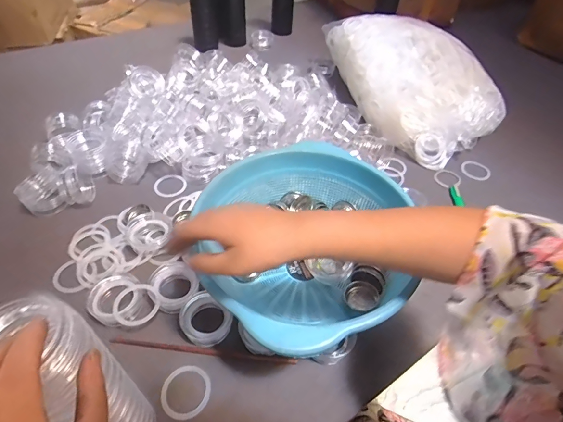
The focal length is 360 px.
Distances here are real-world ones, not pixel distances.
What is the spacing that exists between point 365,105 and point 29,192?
2.244ft

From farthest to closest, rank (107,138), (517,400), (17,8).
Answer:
(17,8) > (107,138) > (517,400)

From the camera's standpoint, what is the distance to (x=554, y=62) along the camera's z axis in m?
1.203

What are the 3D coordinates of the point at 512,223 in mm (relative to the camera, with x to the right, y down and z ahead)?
(194, 10, 299)

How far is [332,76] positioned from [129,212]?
2.206ft

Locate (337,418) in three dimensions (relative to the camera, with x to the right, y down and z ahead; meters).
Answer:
(0.067, 0.249, 0.440)

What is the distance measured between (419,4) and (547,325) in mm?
1193

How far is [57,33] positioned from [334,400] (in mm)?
2146

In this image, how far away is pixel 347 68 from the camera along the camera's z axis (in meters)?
0.893

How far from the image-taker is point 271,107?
0.796m

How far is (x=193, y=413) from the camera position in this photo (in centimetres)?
43.1

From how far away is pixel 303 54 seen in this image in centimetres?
110.8

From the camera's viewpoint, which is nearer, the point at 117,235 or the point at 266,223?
the point at 266,223

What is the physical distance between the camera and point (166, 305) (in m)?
0.505

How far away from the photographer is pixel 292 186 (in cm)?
56.9

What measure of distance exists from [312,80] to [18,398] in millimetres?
832

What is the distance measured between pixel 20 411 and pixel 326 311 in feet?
1.134

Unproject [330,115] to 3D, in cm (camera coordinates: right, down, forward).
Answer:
(10.6, -20.7, 77.7)

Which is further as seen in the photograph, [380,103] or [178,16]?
[178,16]

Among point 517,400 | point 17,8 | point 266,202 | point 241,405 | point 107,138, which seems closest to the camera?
point 517,400

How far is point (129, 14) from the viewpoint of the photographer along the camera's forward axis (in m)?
2.006

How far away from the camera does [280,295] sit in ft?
1.633

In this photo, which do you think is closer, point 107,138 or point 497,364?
point 497,364
